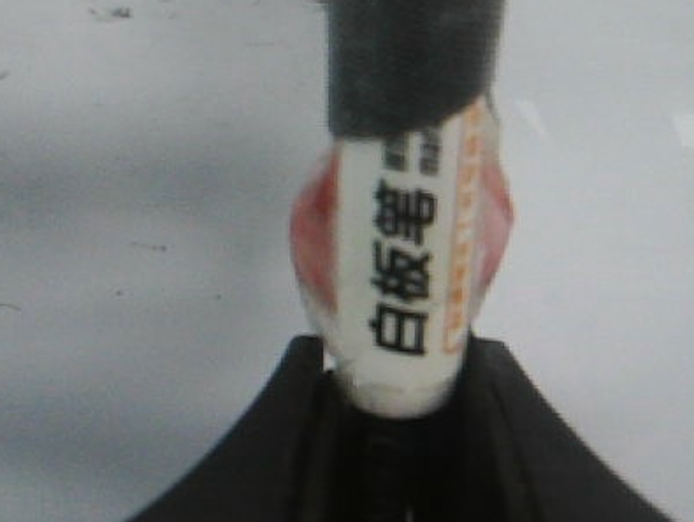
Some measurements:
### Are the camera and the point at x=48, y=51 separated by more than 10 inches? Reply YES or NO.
NO

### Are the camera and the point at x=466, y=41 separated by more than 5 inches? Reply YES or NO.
NO

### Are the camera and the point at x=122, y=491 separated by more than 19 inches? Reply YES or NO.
NO

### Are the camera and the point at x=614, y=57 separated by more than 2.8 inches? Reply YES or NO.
YES

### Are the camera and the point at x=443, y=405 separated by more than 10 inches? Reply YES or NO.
NO

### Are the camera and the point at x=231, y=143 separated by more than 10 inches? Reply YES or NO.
NO

